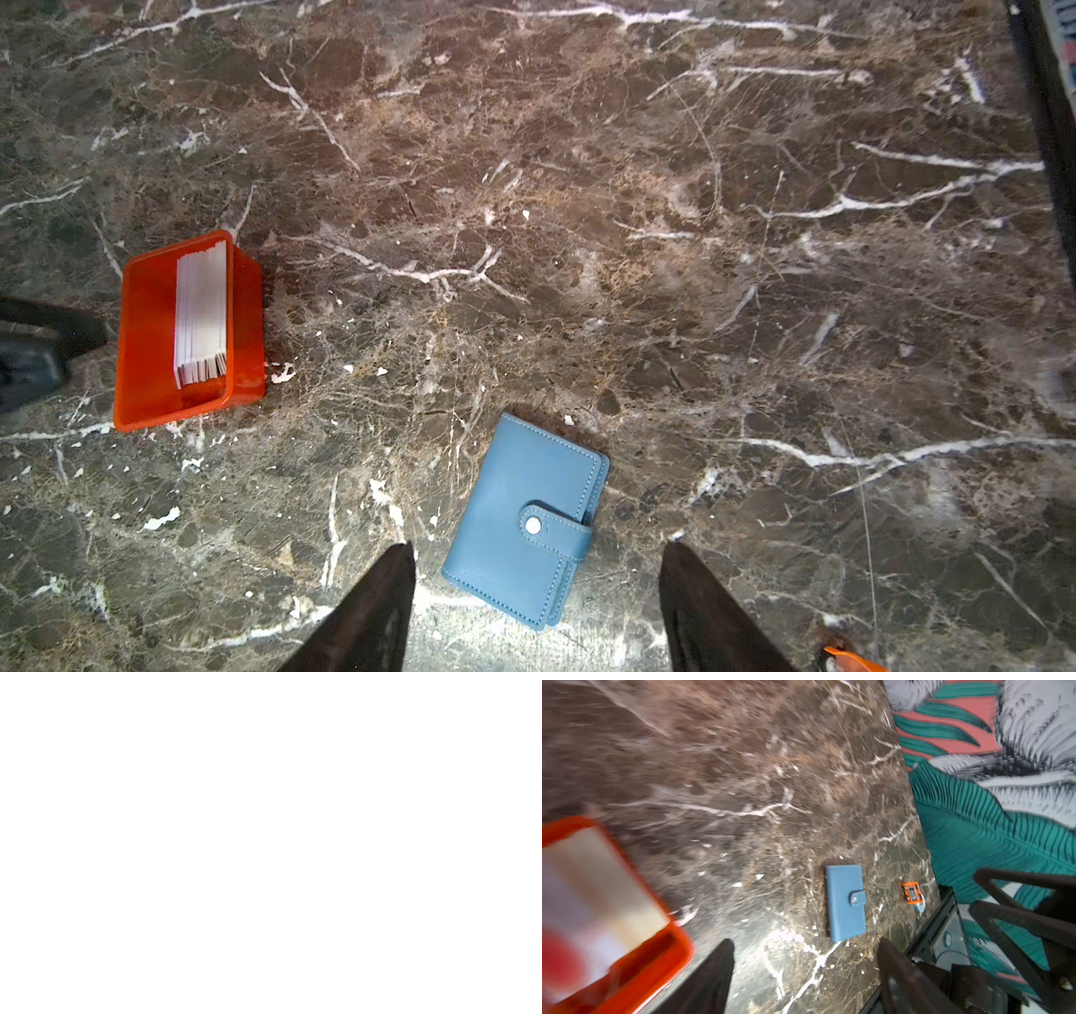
In the direction the fingers point, how far is the credit cards at x=200, y=314 ahead of the jaws in cm?
20.3 cm.

If I wanted my jaws lined up with the credit cards at x=200, y=314, how far would I slide sideways in cm?
24.5 cm to the left.

